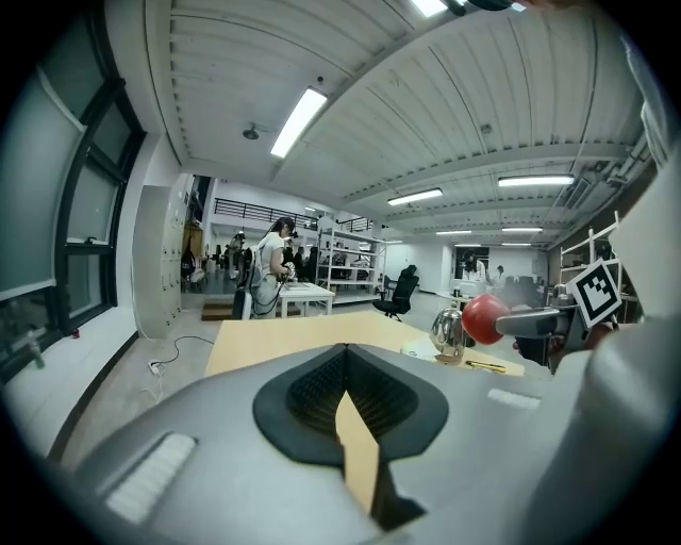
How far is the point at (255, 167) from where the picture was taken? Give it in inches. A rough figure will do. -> 103 in
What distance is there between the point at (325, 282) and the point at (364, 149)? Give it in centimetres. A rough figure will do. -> 275 cm
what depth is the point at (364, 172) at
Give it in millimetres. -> 2669 mm
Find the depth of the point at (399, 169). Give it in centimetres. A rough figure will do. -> 249 cm
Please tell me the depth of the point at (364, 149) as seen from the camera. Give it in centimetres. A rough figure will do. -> 208 cm
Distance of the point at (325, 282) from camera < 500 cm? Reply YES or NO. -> YES
